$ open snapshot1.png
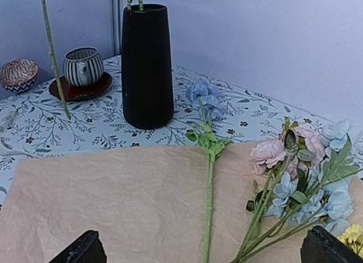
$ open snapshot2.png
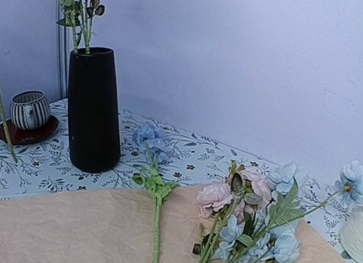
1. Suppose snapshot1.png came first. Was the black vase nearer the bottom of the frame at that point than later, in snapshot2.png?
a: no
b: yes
a
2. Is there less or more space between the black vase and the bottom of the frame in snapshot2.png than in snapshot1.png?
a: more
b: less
b
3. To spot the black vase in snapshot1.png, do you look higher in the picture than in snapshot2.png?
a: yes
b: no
a
